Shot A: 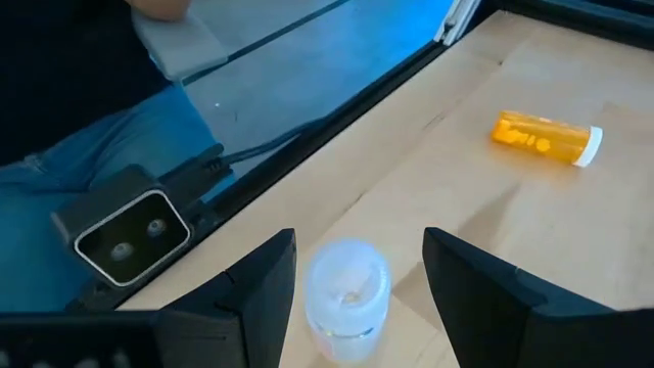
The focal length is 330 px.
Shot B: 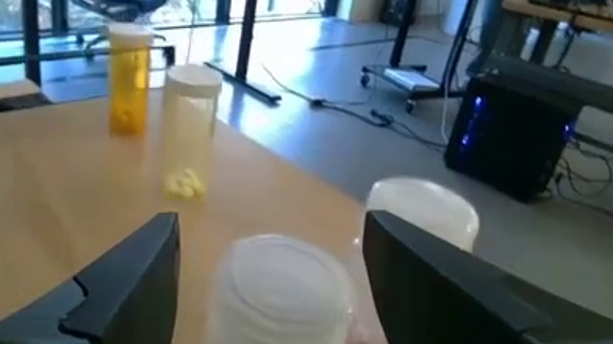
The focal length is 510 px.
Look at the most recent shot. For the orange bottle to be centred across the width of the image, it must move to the right.
